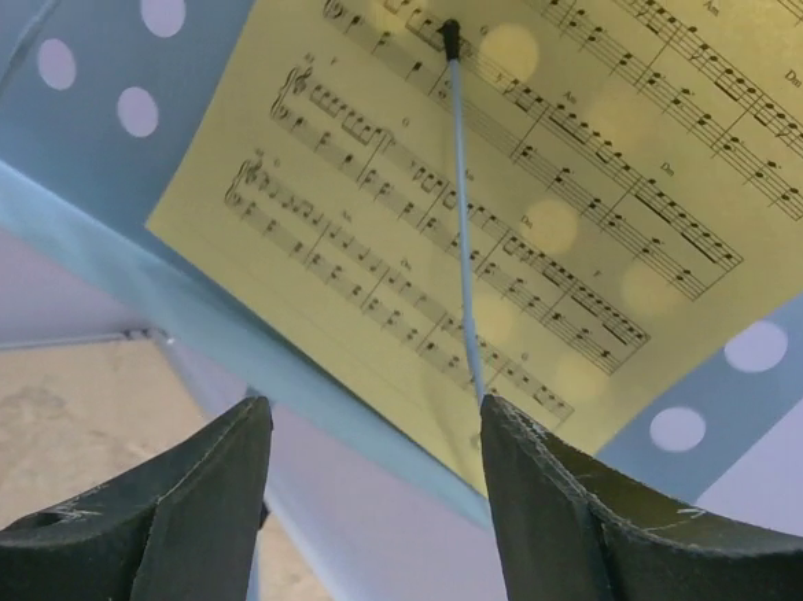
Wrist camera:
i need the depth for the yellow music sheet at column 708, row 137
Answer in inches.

The yellow music sheet appears at a camera distance of 7.7 inches.

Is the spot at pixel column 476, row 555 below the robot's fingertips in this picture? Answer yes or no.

Yes.

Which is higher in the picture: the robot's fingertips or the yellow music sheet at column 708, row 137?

In the picture, the yellow music sheet at column 708, row 137 appears higher than the robot's fingertips.

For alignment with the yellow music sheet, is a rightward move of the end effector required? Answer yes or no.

Yes

